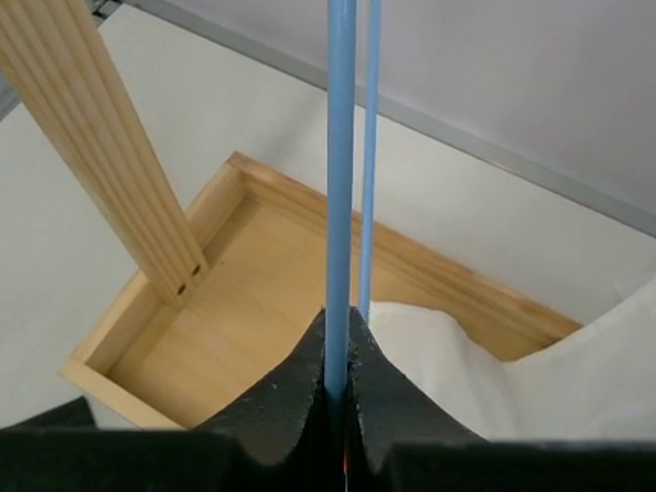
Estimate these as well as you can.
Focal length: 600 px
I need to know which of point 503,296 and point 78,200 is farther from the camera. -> point 78,200
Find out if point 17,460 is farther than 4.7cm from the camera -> No.
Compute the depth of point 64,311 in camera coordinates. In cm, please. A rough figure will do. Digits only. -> 53
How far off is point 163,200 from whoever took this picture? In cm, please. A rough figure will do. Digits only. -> 42
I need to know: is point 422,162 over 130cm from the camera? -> No.
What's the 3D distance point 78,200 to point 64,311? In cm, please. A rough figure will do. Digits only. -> 12
